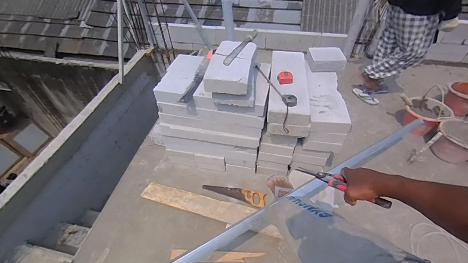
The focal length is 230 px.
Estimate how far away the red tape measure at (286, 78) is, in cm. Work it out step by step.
Endpoints: (277, 78), (293, 78)
Physical size ≈ 8.8 cm
Size in the image = 293 − 277 = 16 px
Depth = focal length × physical size / size in the image = 230 × 8.8 / 16 = 126.5 cm
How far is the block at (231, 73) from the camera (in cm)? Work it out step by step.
Endpoints: (229, 41), (229, 94)
Physical size ≈ 27.1 cm
Size in the image = 94 − 41 = 53 px
Depth = focal length × physical size / size in the image = 230 × 27.1 / 53 = 117.6 cm
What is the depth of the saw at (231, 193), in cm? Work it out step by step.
Endpoints: (202, 185), (264, 201)
Physical size ≈ 40.5 cm
Size in the image = √((264 − 202)² + (201 − 185)²) = 64 px
Depth = focal length × physical size / size in the image = 230 × 40.5 / 64 = 145.5 cm
